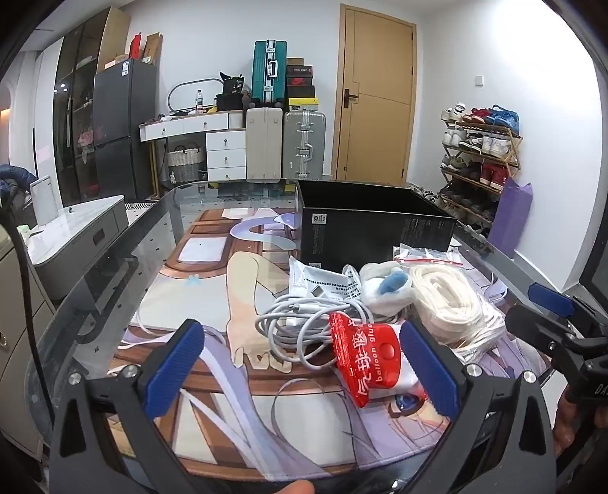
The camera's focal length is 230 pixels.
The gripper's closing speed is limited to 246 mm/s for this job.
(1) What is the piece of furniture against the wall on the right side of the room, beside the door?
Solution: A shoe rack
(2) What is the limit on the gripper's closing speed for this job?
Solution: The gripper's closing speed is limited to 246 mm/s.
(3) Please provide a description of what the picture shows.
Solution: A wide-angle view shows gripper jaws in front of a table holding coiled white cables, a red and white packet and an open black box, with suitcases, a door and a shoe rack in the background.
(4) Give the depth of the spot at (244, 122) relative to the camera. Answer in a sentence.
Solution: I'd estimate 1.684 m.
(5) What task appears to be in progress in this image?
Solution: A gripper appears to be used to sort or pack the items on the table, possibly into the open box.
